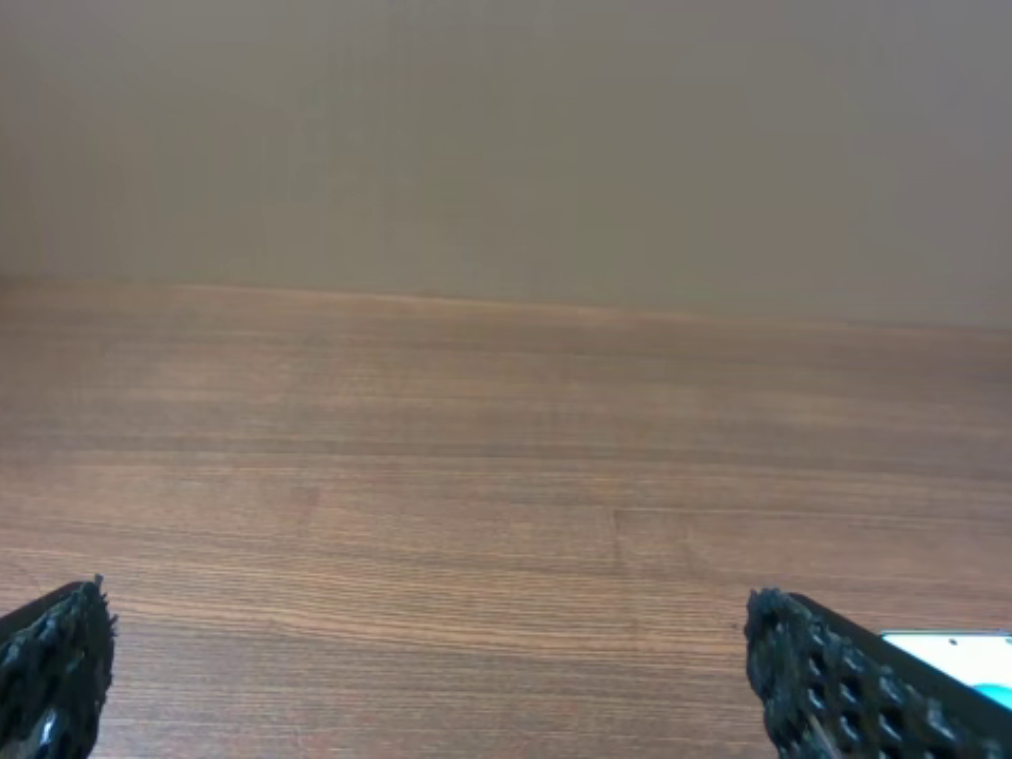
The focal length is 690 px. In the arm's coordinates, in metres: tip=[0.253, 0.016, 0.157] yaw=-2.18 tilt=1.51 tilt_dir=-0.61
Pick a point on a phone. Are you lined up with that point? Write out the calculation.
Phone: pixel (994, 663)
Spot straight below the gripper: below the picture
Offset right in the picture ~ 0.244 m
Offset up in the picture ~ 0.129 m
Picture right, in the arm's axes = (cos(yaw), sin(yaw)) = (cos(-2.18), sin(-2.18)) = (-0.572, -0.820)
Picture up, in the arm's axes = (-sin(yaw), cos(yaw)) = (0.820, -0.572)
Move = offset right * picture right + offset up * picture up = 0.244 * (-0.572, -0.820) + 0.129 * (0.820, -0.572) = (-0.034, -0.274) m
Goal = tip + move = (0.253, 0.016) + (-0.034, -0.274) = (0.219, -0.258) m
Distance to move = sqrt((-0.034)**2 + (-0.274)**2) = 0.276 m
Lined up (within 0.02 m)? 0.276 >= 0.02, so no
